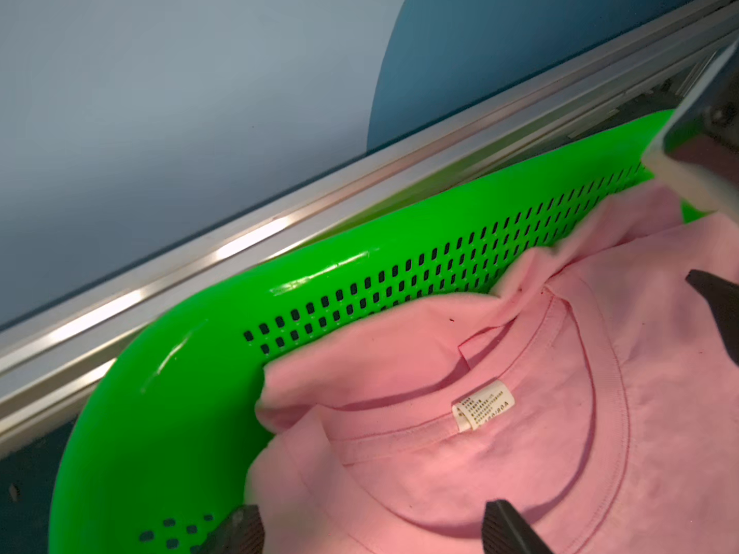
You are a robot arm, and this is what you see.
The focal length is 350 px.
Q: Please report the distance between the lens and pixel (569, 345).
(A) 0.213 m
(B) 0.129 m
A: (A)
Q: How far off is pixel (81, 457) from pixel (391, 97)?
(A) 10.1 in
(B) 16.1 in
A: (A)
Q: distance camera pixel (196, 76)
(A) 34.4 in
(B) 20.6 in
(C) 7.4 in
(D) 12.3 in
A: (C)
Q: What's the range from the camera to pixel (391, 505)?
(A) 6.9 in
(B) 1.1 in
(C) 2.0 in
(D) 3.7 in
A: (A)
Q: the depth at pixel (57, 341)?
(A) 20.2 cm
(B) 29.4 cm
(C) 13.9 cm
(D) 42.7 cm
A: (A)
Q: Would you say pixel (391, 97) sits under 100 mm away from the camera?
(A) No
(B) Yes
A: (A)
